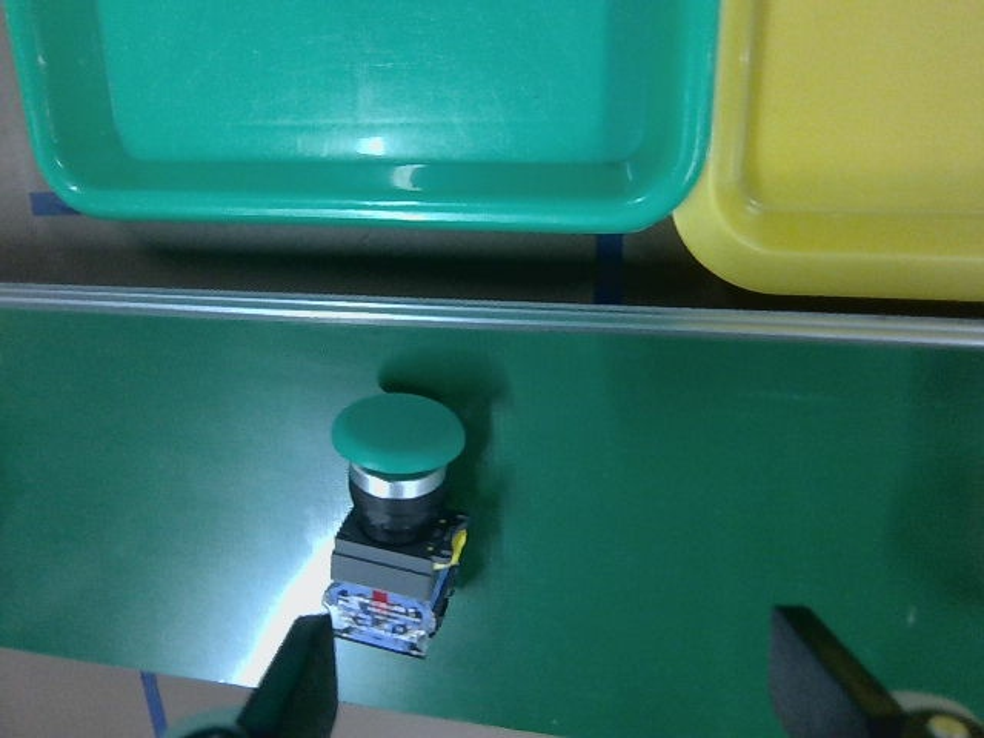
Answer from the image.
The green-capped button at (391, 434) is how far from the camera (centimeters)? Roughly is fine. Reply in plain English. Approximately 21 centimetres.
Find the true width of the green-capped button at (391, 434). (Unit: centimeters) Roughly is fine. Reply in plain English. I'd put it at 4 centimetres.
